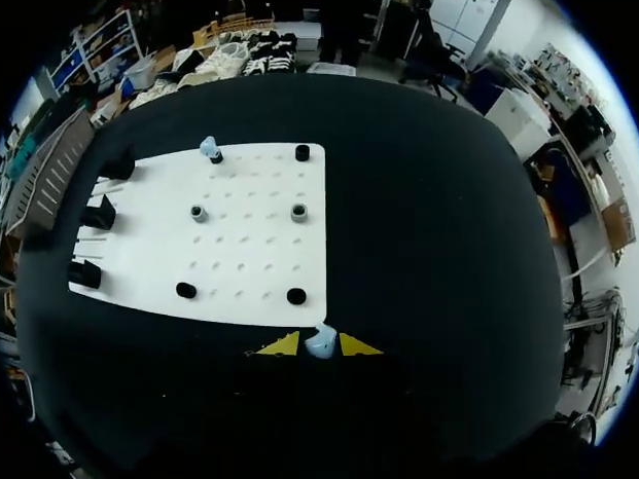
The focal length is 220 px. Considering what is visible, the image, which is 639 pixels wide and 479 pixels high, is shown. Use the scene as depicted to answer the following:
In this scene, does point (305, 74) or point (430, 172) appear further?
point (305, 74)

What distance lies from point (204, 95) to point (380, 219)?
302 millimetres

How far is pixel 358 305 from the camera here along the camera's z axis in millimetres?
151

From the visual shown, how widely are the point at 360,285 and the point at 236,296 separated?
0.091 m

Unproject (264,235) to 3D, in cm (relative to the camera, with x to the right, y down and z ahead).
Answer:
(-4.0, -0.3, 15.7)

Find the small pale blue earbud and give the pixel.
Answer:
(321, 344)

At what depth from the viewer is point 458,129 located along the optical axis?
0.255m

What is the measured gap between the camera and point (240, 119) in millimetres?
212

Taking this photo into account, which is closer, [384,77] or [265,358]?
[265,358]

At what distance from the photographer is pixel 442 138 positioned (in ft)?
0.774

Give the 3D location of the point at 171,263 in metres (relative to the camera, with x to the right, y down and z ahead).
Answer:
(-0.117, 0.017, 0.142)

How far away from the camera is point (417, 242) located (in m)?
0.174

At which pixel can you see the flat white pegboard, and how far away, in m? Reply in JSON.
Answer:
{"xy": [245, 230], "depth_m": 0.157}

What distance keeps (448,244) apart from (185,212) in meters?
0.234

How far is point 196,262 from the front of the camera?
5.71 inches

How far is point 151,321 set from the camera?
130 millimetres

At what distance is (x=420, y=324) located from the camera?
14.9cm

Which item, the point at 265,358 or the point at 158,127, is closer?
the point at 265,358

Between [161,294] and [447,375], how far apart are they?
0.802 ft
